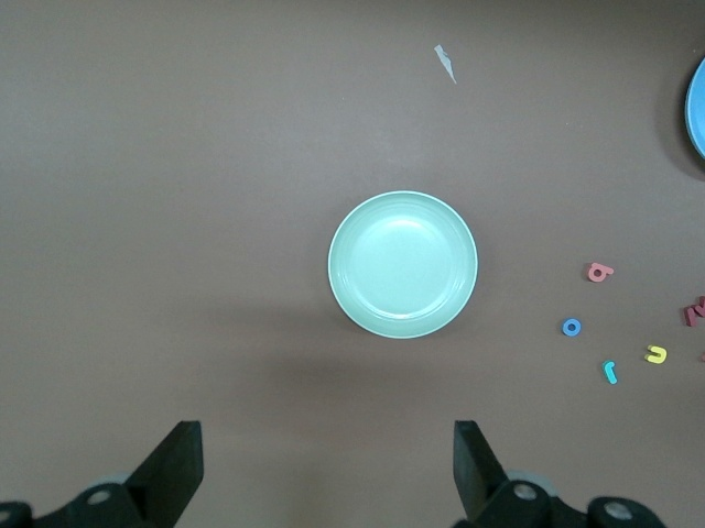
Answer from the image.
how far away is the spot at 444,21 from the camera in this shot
Approximately 0.555 m
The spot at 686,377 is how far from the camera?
Approximately 0.610 m
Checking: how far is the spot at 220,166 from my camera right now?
Approximately 0.577 m
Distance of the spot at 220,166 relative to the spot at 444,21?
Approximately 0.353 m
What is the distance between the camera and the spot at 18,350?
Approximately 0.608 m
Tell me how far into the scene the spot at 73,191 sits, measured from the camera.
Approximately 0.582 m
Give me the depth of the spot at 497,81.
Approximately 0.563 m
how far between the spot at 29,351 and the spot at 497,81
Approximately 0.755 m
